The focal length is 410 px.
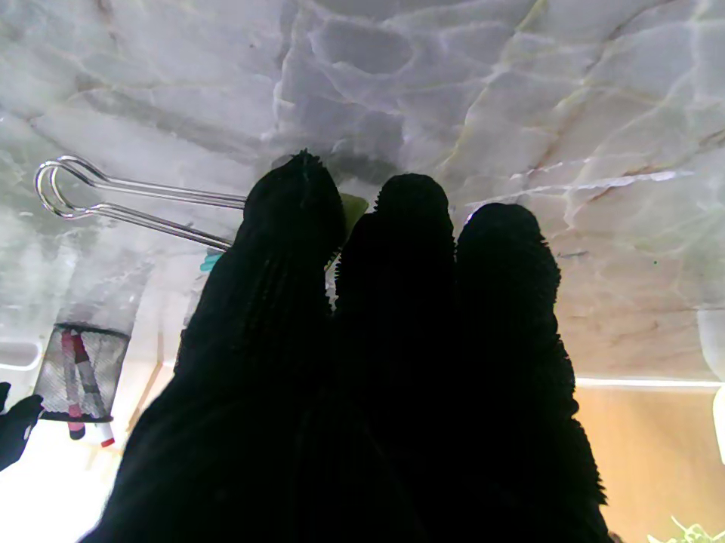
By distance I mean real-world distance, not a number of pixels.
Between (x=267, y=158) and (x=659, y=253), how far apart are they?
5.44 inches

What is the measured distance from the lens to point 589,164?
0.104 meters

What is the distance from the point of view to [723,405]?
400mm

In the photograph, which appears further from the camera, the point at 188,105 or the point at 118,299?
the point at 118,299

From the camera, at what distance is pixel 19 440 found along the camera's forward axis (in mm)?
373

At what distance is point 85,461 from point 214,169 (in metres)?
0.909

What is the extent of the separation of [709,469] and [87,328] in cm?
64.7

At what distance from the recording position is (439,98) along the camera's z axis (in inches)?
3.44

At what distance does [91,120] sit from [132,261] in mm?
123

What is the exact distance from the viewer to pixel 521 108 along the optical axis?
3.46 inches

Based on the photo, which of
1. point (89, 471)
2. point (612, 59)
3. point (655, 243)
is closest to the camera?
point (612, 59)

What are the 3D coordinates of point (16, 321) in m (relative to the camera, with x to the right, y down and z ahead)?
(-0.400, 0.058, 0.465)

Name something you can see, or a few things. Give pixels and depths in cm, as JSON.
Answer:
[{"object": "binder clip", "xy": [171, 191], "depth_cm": 13.7}]

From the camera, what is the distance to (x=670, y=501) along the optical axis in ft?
1.274

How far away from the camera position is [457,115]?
9.1cm

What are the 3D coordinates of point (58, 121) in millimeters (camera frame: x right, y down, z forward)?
(-79, -39, 106)

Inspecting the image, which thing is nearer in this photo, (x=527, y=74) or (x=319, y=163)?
(x=527, y=74)

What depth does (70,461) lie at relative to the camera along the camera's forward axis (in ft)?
2.586
